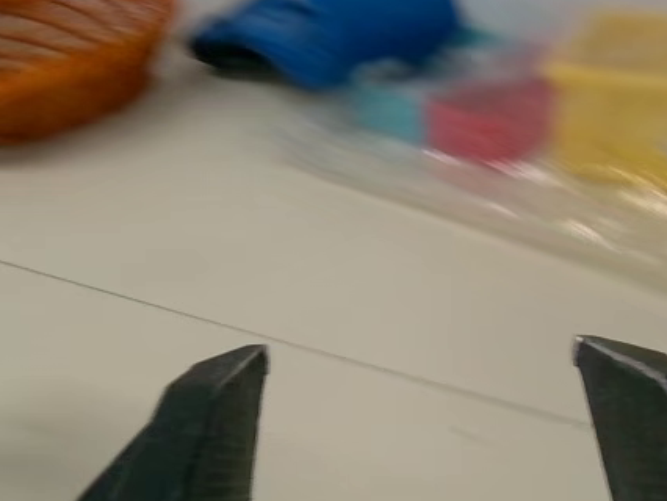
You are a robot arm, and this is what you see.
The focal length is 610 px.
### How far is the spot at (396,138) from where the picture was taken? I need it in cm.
47.3 cm

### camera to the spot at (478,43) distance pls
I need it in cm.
52.8 cm

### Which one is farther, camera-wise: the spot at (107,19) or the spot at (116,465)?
the spot at (107,19)

